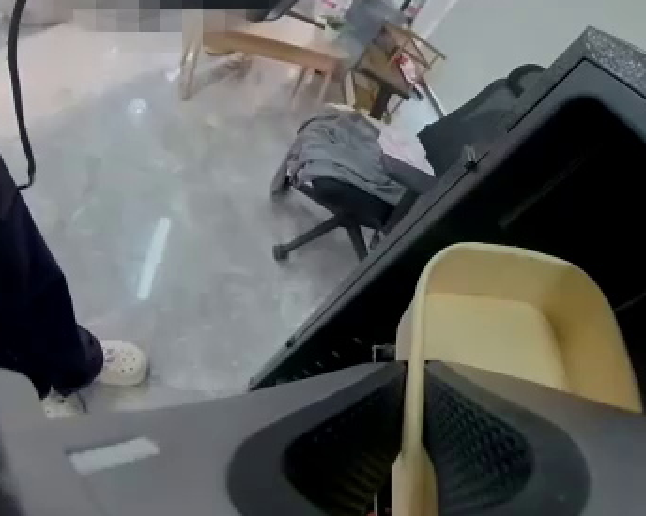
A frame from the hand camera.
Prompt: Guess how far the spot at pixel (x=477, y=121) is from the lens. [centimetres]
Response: Maybe 86.8 centimetres.

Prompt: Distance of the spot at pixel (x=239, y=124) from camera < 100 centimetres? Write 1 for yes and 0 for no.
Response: 0

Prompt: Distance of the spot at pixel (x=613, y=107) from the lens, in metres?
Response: Depth: 0.062 metres.

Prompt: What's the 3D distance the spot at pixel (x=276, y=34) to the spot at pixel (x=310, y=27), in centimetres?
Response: Around 39.2 centimetres, point to point.

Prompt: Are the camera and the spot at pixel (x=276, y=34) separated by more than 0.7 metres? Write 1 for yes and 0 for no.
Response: 1

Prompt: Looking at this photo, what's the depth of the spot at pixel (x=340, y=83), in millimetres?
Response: Close to 2078 millimetres.

